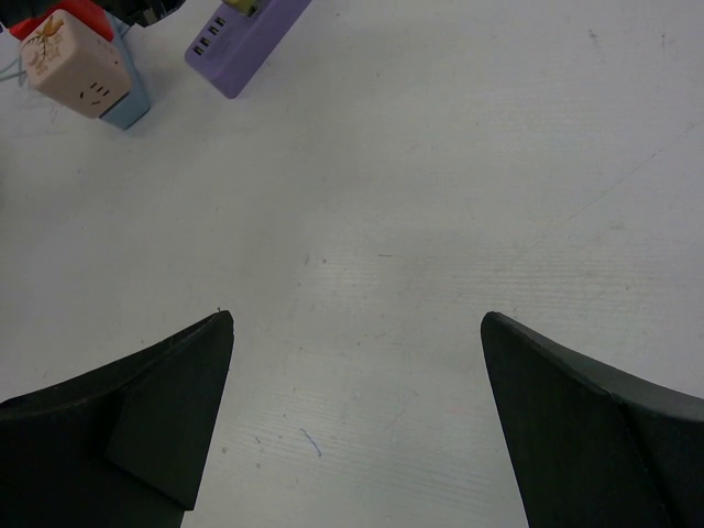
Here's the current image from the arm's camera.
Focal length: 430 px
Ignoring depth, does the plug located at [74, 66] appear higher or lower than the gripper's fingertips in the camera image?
higher
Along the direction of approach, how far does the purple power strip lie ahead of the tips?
290 mm
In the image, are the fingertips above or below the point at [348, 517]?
above
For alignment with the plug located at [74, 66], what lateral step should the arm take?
235 mm left
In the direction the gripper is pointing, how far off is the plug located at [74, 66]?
272 mm
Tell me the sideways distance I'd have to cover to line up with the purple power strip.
107 mm left
